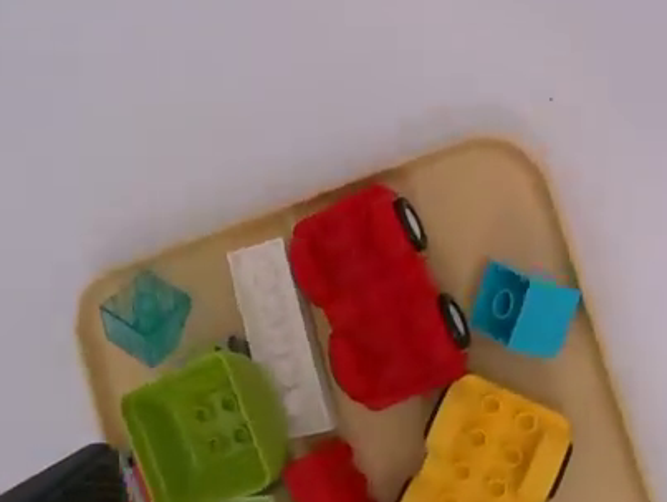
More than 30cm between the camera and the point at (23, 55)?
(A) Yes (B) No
(A) Yes
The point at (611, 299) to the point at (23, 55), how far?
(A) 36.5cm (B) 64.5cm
(A) 36.5cm
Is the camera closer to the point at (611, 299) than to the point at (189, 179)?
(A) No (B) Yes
(B) Yes
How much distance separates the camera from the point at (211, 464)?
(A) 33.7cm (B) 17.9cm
(A) 33.7cm
